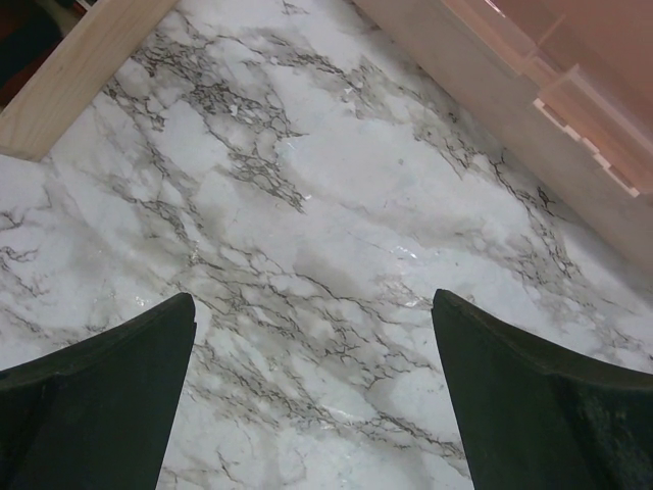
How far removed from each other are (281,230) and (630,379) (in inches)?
9.89

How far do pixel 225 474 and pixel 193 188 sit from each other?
219 millimetres

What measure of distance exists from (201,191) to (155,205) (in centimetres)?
3.7

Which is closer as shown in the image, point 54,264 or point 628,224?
point 628,224

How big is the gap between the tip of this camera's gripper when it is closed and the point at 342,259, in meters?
0.151

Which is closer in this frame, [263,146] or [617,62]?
[617,62]

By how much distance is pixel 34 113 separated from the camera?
266 mm

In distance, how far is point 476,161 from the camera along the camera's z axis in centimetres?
29.5

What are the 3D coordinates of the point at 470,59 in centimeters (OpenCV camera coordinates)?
(7.8, -10.3, 21.9)

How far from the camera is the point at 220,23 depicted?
29.8cm

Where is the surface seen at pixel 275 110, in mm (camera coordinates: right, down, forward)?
(-40, -102, 298)

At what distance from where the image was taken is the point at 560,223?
11.61 inches

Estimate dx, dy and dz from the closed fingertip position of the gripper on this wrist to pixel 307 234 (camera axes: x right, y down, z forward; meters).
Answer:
(-0.010, -0.029, 0.150)

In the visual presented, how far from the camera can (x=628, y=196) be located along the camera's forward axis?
19.2 cm

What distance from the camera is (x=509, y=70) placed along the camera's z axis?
0.194m

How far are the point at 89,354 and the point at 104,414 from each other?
0.045 feet

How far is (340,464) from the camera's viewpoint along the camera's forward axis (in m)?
0.302

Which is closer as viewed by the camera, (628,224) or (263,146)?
(628,224)

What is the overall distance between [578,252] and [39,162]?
41.3 centimetres

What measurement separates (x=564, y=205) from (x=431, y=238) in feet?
0.335

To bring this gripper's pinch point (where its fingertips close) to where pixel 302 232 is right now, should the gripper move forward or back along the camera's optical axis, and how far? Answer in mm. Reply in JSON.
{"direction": "forward", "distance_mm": 150}

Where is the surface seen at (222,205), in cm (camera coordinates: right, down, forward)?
(-8.0, -3.1, 30.0)

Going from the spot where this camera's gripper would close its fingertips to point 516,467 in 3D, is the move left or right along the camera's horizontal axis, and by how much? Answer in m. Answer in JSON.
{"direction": "right", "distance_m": 0.045}

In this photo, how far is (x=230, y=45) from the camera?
298 mm

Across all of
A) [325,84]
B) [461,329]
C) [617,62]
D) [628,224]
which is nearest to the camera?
[461,329]

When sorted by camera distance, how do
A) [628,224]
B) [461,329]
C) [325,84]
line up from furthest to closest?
1. [325,84]
2. [628,224]
3. [461,329]

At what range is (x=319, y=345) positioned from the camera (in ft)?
0.986
